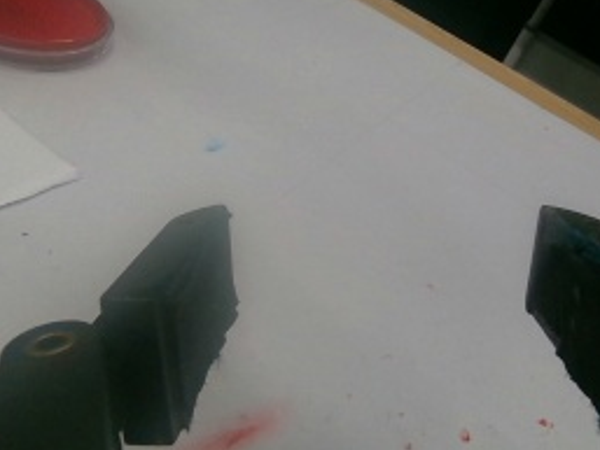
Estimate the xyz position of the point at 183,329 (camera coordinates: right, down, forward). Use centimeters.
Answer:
(-1.7, 1.5, 7.5)

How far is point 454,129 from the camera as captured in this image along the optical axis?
1.142 ft

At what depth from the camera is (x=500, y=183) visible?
1.039 ft

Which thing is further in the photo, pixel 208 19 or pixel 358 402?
pixel 208 19

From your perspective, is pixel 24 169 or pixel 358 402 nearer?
pixel 358 402

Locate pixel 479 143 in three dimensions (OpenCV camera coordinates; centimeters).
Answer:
(12.6, -5.7, 34.5)

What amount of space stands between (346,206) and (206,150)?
7.7 centimetres

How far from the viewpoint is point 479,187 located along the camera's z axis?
0.307m

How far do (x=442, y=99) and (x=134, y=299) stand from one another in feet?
1.142

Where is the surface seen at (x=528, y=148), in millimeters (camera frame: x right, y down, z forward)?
(168, -57, 359)

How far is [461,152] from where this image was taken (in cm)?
33.0

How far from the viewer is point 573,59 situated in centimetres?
148.8

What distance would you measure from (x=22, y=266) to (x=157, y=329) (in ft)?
0.484

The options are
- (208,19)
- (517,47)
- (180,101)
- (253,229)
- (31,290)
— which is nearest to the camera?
(31,290)

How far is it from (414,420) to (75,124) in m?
0.204

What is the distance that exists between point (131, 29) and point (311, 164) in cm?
15.0

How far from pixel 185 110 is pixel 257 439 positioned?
181 millimetres

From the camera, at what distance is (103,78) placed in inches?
11.16

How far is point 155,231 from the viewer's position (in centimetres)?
21.9

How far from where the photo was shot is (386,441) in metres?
0.180

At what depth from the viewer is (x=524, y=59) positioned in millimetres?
1581

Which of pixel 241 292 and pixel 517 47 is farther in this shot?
pixel 517 47

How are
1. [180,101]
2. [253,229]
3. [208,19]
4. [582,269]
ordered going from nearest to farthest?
[582,269] < [253,229] < [180,101] < [208,19]
